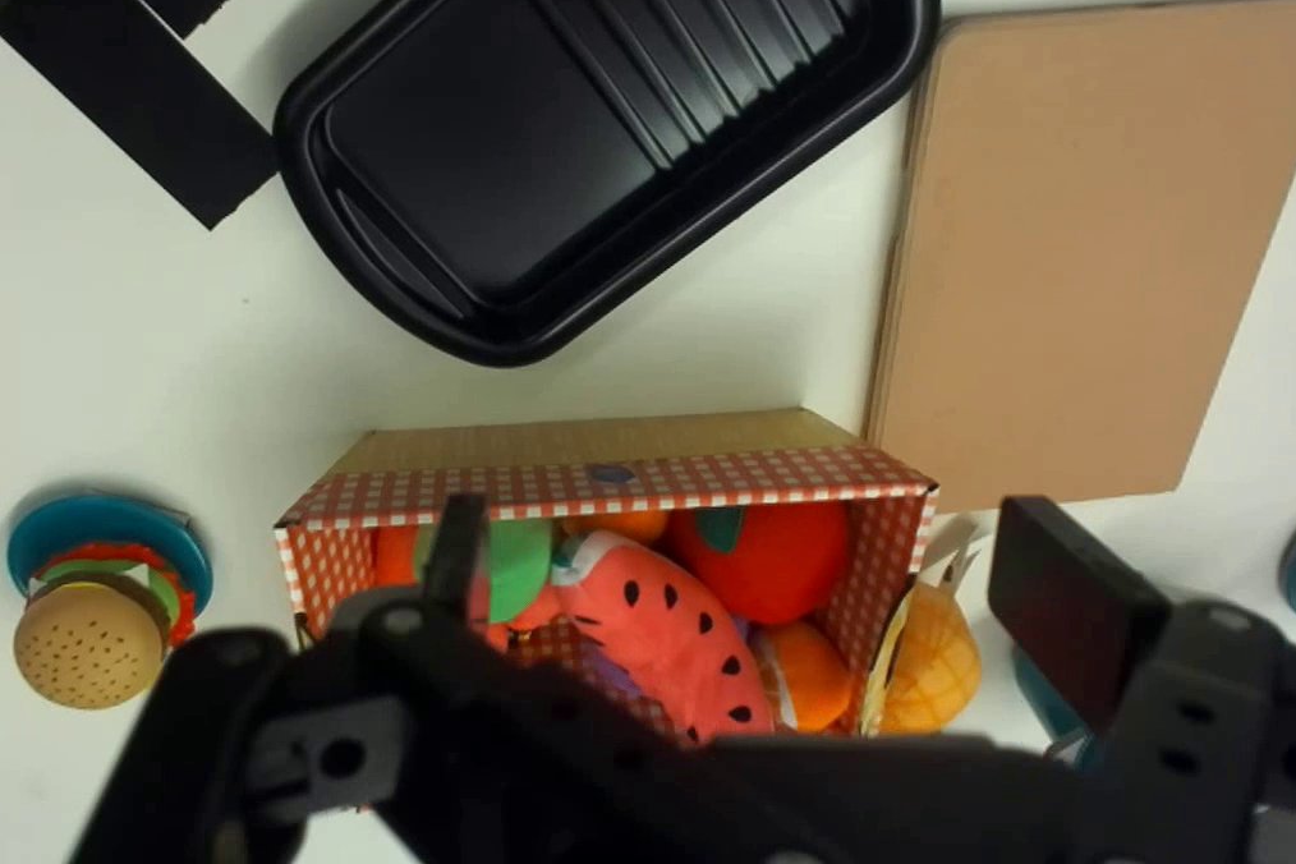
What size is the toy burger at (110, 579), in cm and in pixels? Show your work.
Real size ≈ 10.1 cm
Edge pixels: (105, 495), (118, 704)
Size in pixels = √((118 − 105)² + (704 − 495)²) = 209 px
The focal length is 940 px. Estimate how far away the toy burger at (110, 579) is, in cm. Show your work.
Distance from the camera = focal length × real size ÷ size in pixels = 940 × 10.1 ÷ 209 = 45.4 cm
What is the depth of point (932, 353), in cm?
45.5
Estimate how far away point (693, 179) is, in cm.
40.3
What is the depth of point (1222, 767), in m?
0.084
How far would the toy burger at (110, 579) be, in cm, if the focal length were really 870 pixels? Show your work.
Distance from the camera = focal length × real size ÷ size in pixels = 870 × 10.1 ÷ 209 = 42.0 cm
